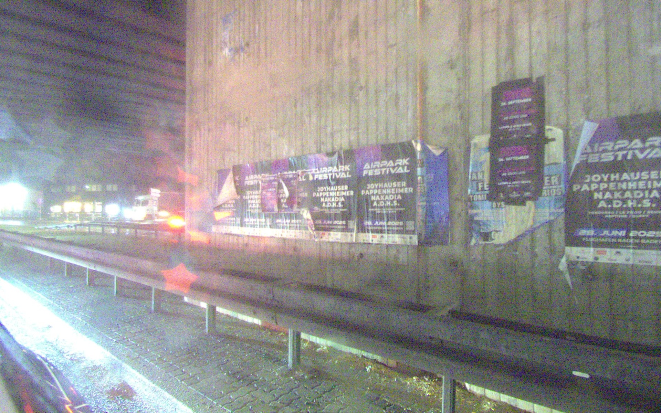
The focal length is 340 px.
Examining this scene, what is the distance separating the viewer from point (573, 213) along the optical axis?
212 centimetres

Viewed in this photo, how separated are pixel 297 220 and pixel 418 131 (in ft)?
5.05

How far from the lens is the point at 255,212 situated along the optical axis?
3.99m

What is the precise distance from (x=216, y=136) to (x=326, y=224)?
2173 millimetres

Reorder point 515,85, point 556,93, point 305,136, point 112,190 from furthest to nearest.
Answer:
point 112,190, point 305,136, point 515,85, point 556,93

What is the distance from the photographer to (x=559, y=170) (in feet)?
7.12

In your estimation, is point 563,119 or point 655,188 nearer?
point 655,188

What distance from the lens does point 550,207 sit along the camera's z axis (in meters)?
2.21

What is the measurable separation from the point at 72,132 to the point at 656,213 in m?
19.3

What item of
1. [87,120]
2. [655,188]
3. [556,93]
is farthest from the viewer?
[87,120]

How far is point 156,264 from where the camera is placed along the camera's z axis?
352 inches

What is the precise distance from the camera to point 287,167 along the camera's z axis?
3705 millimetres

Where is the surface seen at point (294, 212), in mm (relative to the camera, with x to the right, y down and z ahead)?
(-330, 77, 3650)

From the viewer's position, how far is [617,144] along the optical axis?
200 cm

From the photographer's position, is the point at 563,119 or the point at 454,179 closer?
the point at 563,119

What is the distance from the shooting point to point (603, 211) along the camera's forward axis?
2.02 metres

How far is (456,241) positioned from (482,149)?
680mm

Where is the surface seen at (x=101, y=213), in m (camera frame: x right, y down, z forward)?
(-41.49, 1.45, 63.55)

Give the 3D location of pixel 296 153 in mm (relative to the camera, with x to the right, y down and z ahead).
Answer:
(-312, -541, 3671)

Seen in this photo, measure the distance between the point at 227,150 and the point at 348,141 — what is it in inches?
75.5

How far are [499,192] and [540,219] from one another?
302 mm

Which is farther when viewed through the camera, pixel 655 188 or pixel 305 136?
pixel 305 136

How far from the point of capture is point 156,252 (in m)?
11.6
